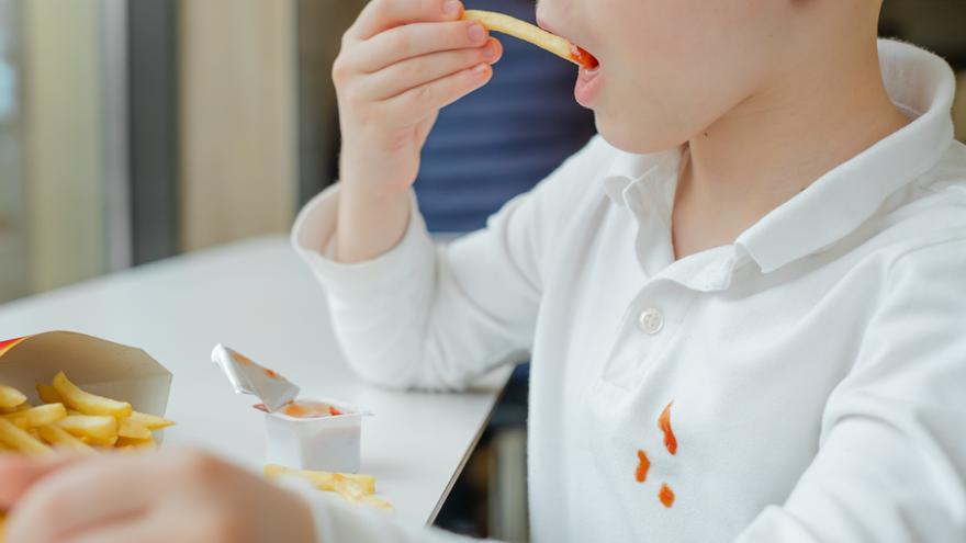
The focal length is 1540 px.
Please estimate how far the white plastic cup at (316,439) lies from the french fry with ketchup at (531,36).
The direct distance between the white plastic cup at (316,439) and the french fry with ketchup at (531,36) works out to 20.1 cm.

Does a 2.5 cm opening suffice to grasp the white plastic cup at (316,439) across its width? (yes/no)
no

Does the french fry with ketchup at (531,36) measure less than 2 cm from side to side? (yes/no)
yes

